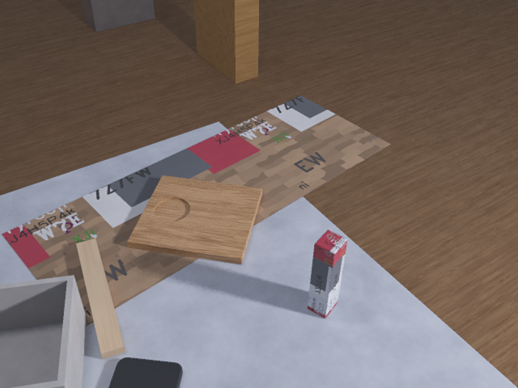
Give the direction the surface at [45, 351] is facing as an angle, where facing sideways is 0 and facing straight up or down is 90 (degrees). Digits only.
90
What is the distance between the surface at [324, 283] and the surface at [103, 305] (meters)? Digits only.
0.251
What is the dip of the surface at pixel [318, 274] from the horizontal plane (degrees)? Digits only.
90
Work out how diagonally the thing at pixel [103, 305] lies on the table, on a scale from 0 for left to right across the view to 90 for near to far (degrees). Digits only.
68
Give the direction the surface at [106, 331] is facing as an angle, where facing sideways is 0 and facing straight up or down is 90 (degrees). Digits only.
90
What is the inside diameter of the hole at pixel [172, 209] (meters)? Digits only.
0.049
